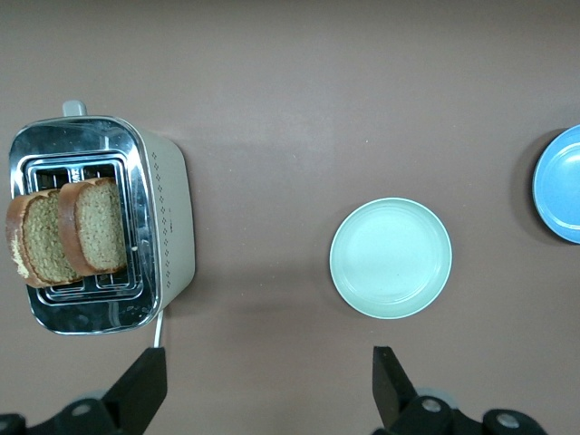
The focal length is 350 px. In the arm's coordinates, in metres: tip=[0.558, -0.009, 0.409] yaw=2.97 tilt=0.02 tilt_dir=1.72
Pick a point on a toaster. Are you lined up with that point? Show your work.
Toaster: at (75, 147)
Spot straight below the gripper: (285, 231)
Error right in the picture ≈ -0.224 m
Error up in the picture ≈ 0.123 m
Picture right, in the arm's axes = (cos(yaw), sin(yaw)) = (cos(2.97), sin(2.97)) = (-0.985, 0.171)
Picture up, in the arm's axes = (-sin(yaw), cos(yaw)) = (-0.171, -0.985)
Move = error right × picture right + error up × picture up = -0.224 × (-0.985, 0.171) + 0.123 × (-0.171, -0.985) = (0.200, -0.159) m
Goal = tip + move = (0.558, -0.009) + (0.200, -0.159) = (0.758, -0.168) m
Distance to move = √(0.200² + (-0.159)²) = 0.256 m
Lined up (within 0.02 m)? 0.256 ≥ 0.02, so no
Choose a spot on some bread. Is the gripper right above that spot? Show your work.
Bread: at (34, 245)
Spot straight below the gripper: (285, 231)
Error right in the picture ≈ -0.253 m
Error up in the picture ≈ 0.020 m, ignoring height (the point only appears below the landing spot because of the viewpoint)
Picture right, in the arm's axes = (cos(yaw), sin(yaw)) = (cos(2.97), sin(2.97)) = (-0.985, 0.171)
Picture up, in the arm's axes = (-sin(yaw), cos(yaw)) = (-0.171, -0.985)
Move = error right × picture right + error up × picture up = -0.253 × (-0.985, 0.171) + 0.020 × (-0.171, -0.985) = (0.246, -0.063) m
Goal = tip + move = (0.558, -0.009) + (0.246, -0.063) = (0.804, -0.072) m
Distance to move = √(0.246² + (-0.063)²) = 0.254 m
Lined up (within 0.02 m)? 0.254 ≥ 0.02, so no
